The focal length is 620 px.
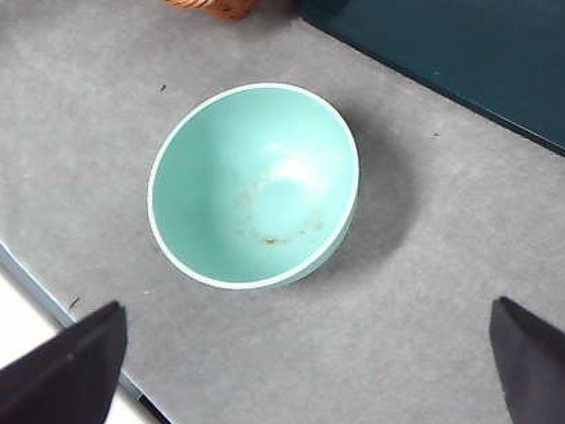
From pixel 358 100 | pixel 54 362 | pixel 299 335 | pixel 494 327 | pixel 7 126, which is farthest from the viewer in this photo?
pixel 7 126

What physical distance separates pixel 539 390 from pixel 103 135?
390 millimetres

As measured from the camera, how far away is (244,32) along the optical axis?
439mm

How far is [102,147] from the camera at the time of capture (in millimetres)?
439

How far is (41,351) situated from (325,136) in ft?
0.894

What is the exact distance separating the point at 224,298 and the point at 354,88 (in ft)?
0.516

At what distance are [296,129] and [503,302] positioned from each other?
0.868 ft

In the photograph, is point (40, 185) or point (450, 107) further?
point (40, 185)

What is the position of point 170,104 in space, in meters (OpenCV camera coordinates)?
(-0.079, -0.076, 0.436)

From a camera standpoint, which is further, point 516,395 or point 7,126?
point 7,126

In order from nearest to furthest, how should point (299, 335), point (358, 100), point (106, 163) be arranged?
point (299, 335) < point (358, 100) < point (106, 163)

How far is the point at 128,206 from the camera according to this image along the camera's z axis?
16.39 inches

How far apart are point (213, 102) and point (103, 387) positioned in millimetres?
270

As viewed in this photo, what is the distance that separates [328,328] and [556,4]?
24.3 cm

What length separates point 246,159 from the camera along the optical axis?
0.391m

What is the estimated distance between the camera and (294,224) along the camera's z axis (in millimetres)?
376

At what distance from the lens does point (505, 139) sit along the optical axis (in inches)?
14.05

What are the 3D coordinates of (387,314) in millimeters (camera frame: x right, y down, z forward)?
(58, 57, 343)

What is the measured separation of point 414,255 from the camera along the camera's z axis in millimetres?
349

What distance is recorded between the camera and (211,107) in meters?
0.368

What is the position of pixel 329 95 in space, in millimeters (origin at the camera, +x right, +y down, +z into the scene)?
(31, -77, 403)

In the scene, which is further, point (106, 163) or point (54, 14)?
point (54, 14)

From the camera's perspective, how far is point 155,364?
14.67 inches
